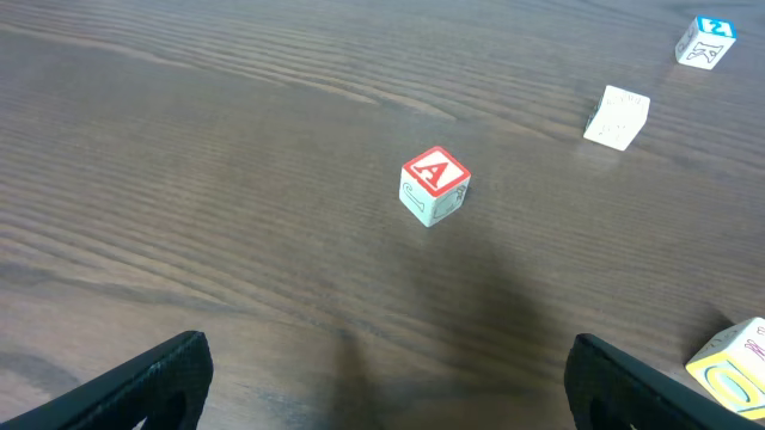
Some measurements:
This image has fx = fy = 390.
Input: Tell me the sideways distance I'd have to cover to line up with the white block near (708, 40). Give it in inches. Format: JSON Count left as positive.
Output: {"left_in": -10.8}
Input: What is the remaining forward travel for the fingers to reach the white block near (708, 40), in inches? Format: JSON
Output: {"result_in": 11.4}
